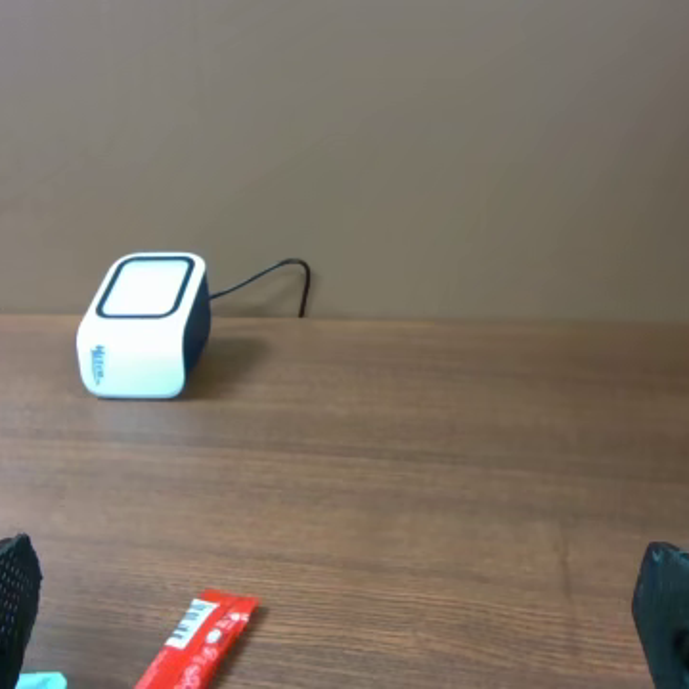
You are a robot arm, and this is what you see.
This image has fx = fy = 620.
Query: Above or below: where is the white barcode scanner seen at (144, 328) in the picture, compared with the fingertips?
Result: Above
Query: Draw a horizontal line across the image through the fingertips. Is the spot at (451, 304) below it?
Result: No
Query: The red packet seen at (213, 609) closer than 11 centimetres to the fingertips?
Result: No
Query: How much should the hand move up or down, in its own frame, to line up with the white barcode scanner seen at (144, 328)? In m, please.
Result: Down 0.123 metres
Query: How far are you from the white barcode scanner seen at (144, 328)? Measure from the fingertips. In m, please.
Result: Roughly 0.429 metres
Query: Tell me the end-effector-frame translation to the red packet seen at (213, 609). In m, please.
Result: Left 0.062 metres / down 0.177 metres / forward 0.153 metres
